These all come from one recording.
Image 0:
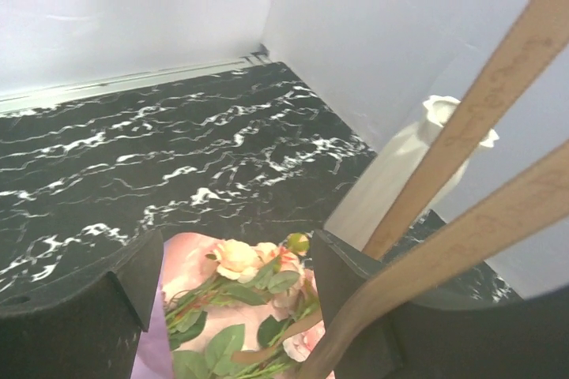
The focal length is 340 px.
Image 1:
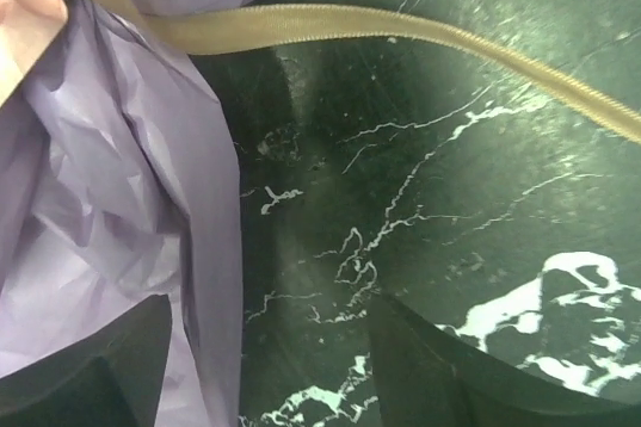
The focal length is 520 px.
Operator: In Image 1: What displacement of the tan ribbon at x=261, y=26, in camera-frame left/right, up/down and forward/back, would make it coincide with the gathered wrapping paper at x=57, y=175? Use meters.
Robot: Left 0.054m / down 0.045m / back 0.014m
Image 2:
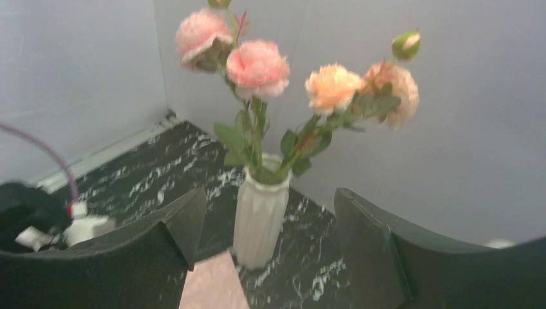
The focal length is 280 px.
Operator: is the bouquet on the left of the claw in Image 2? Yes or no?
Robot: No
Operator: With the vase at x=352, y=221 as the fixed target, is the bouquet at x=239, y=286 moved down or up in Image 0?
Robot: Up
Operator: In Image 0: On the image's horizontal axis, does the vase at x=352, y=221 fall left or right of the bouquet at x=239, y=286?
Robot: Right
